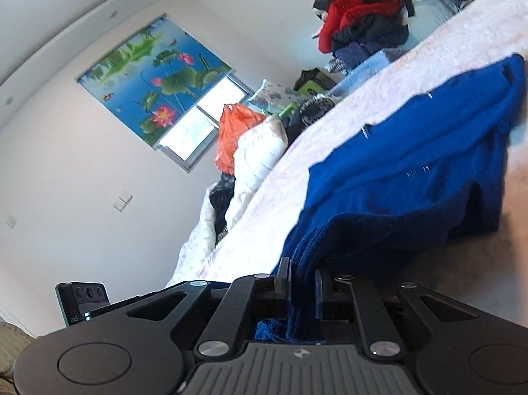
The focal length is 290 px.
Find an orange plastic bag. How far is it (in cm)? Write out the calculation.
Position in the image: (237, 118)
Edges: (215, 164), (247, 107)
Size in pixels = √((247 - 215)² + (164 - 107)²) = 65 px
Physical size ≈ 34.5 cm
Depth = focal length × physical size / size in pixels = 290 × 34.5 / 65 = 153.9 cm
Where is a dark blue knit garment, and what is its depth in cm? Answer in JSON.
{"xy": [411, 185], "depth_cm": 34.1}
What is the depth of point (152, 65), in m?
2.45
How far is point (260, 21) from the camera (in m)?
2.75
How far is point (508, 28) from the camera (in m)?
0.34
